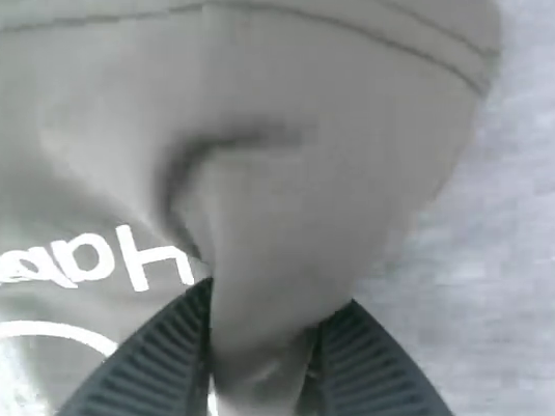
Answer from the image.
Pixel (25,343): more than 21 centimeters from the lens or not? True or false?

false

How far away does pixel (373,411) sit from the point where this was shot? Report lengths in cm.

8.3

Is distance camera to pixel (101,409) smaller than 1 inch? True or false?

false

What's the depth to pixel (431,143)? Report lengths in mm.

121

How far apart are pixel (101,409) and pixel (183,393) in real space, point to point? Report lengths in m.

0.014

